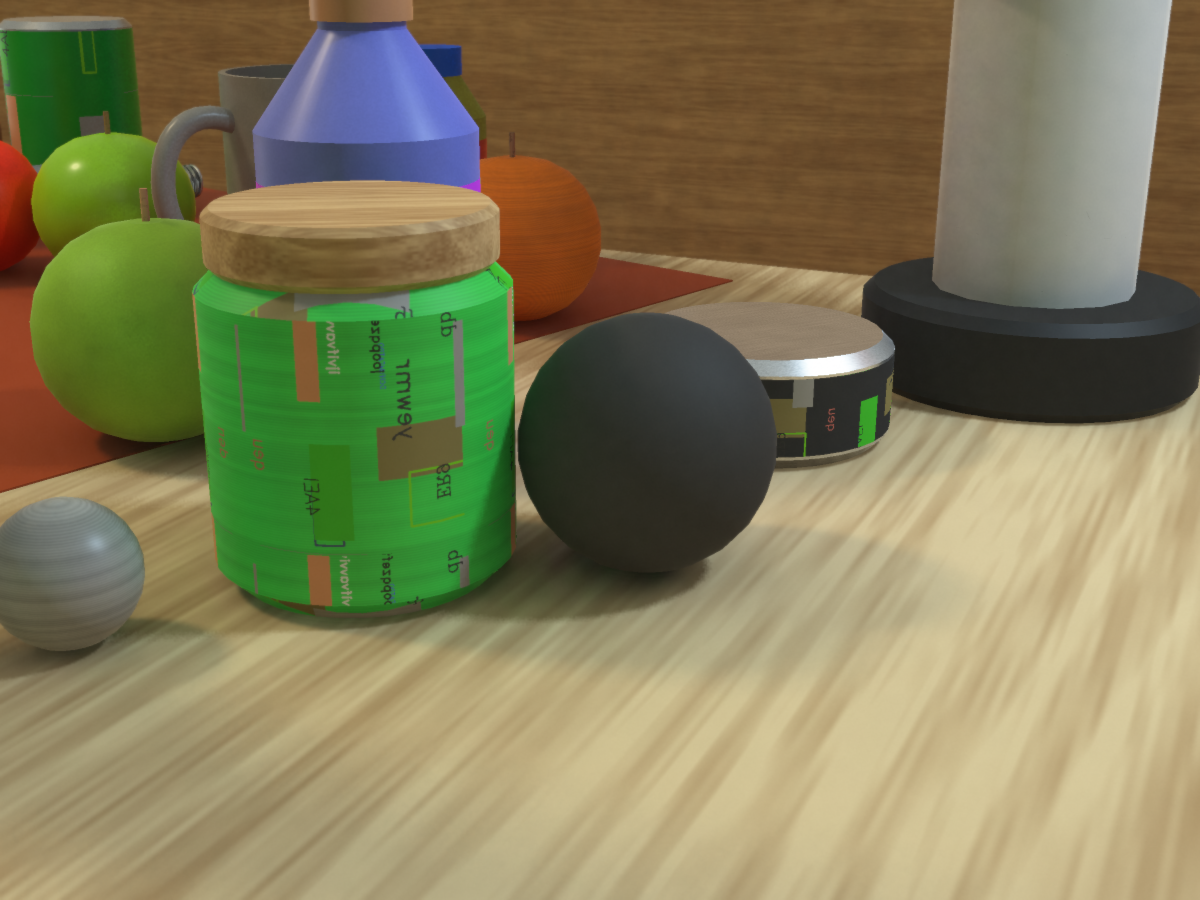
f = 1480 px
At what distance from the camera does the ball near (68, 573) appear? No need to be exact. Say it as you would aloud.
Thirty-two centimetres.
Find the distance between the jar near (357, 394) and the camera. No need to be exact. Say it as you would aloud.
Thirty-three centimetres.
The point at (522, 622) and the point at (1014, 55): which one is nearer to the camera?
The point at (522, 622).
Need depth of the point at (170, 146) from the camera. No need to be exact. Say it as you would aloud.
Sixty-two centimetres.
I want to know how far the point at (1192, 437) is from the camera. No need to be exact. Say it as you would aloud.
Forty-nine centimetres.
Determine whether the point at (1095, 145) is positioned at a distance of less than 100 centimetres from the camera. Yes or no?
Yes.
what is distance between the point at (1014, 55) and the point at (1095, 145)
No need to be exact. Say it as you would aloud.
Four centimetres.
Distance, the ball near (68, 573) to the jar near (357, 394)? No need to be exact. Say it as you would aloud.
Seven centimetres.
